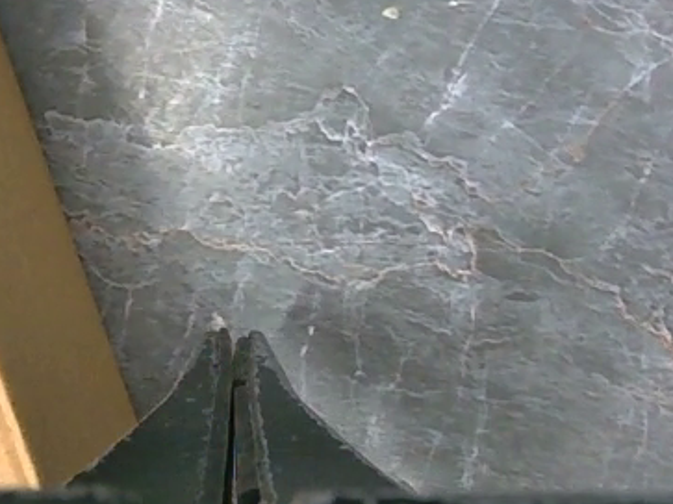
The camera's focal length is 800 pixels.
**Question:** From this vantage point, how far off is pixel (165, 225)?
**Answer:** 6.8in

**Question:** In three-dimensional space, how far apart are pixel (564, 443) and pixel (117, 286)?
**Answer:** 4.0in

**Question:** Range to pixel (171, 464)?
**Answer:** 3.3in

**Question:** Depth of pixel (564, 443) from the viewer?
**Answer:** 6.7in

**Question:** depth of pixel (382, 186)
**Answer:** 6.5in

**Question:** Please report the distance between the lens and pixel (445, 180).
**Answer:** 6.4in

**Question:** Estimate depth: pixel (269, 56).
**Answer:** 6.4in

